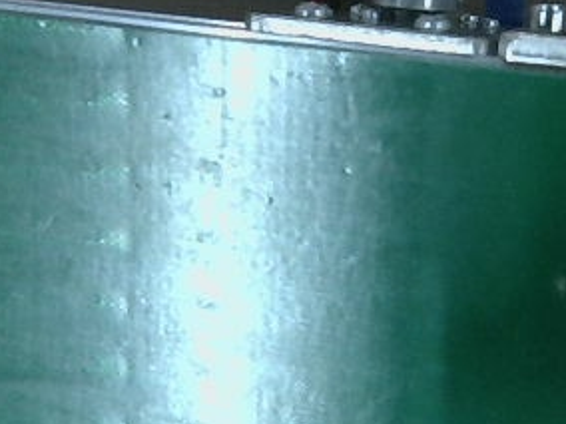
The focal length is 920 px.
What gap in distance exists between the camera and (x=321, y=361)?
0.189 meters

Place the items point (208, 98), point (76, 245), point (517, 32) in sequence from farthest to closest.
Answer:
1. point (76, 245)
2. point (208, 98)
3. point (517, 32)

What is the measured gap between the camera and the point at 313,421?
19.2cm

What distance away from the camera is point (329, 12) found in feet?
0.594

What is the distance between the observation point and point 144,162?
196mm

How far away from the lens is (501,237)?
0.553 ft

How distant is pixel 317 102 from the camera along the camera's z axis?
0.177 metres

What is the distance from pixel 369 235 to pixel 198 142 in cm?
4.0

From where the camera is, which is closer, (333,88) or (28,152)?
(333,88)

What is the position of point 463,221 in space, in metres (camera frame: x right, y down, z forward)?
(0.034, 0.002, 0.171)

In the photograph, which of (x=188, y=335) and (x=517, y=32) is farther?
(x=188, y=335)

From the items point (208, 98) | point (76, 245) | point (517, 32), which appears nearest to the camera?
point (517, 32)

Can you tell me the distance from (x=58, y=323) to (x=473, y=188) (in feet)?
0.329

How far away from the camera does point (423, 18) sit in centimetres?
17.3

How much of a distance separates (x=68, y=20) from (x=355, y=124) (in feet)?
0.213

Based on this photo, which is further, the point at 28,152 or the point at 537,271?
the point at 28,152

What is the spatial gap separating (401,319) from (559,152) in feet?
0.150

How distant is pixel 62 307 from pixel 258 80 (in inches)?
2.79

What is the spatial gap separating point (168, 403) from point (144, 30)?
0.262 feet

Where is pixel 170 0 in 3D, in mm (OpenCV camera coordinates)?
(-31, -59, 261)

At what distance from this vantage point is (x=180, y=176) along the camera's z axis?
193 mm

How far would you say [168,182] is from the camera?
0.194 m

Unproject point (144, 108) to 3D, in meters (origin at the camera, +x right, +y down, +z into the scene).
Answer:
(-0.028, -0.021, 0.193)
